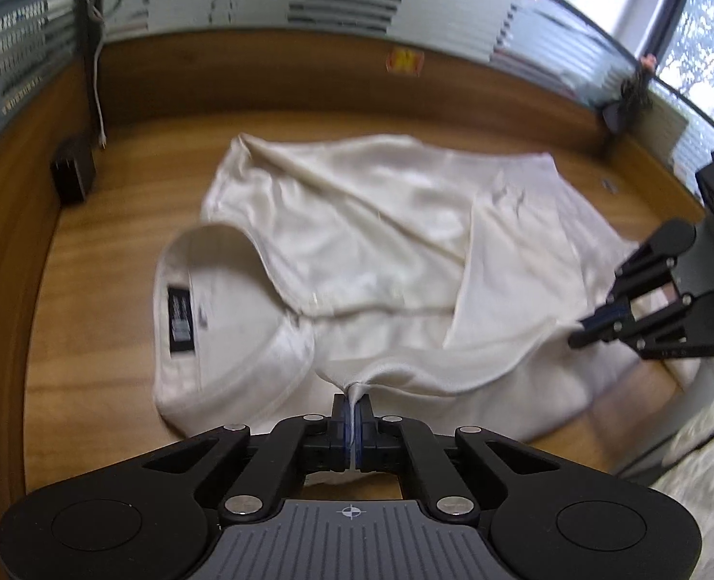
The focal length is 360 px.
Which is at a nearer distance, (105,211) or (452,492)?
(452,492)

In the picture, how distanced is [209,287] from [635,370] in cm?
40.5

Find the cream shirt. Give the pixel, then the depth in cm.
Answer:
[384,248], 29.5 cm

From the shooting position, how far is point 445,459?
0.075 meters

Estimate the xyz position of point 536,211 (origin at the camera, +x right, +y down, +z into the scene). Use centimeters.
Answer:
(23.2, -10.4, 42.0)

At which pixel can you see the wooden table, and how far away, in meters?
(95,325), 0.194 meters

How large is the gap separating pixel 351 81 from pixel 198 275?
39.6 cm

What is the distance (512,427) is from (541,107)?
0.682 m

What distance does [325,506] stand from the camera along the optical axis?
58 mm

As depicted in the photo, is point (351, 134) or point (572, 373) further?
point (351, 134)

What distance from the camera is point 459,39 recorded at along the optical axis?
1.537ft

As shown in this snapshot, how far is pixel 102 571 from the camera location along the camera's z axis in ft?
0.105

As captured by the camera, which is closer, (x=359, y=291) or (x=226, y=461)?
(x=226, y=461)

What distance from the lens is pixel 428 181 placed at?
1.266 ft

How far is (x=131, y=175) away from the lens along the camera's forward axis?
0.298m

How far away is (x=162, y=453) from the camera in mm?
72

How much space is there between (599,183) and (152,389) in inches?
32.72

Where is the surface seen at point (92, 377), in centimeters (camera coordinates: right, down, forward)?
(-16.2, 5.1, 17.3)

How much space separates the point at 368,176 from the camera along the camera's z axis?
1.179 feet
